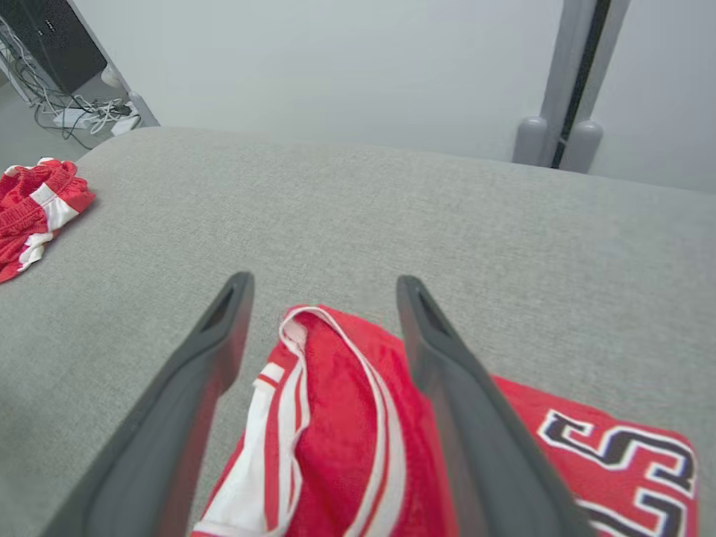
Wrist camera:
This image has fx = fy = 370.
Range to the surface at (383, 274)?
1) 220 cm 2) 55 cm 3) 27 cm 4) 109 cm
3
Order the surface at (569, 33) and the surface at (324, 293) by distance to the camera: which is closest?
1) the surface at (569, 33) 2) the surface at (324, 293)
2
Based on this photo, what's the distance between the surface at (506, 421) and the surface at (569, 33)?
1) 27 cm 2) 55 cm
2
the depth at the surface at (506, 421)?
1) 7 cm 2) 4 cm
1
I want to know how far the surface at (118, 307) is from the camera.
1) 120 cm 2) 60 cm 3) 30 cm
3
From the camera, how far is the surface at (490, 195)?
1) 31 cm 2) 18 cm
1
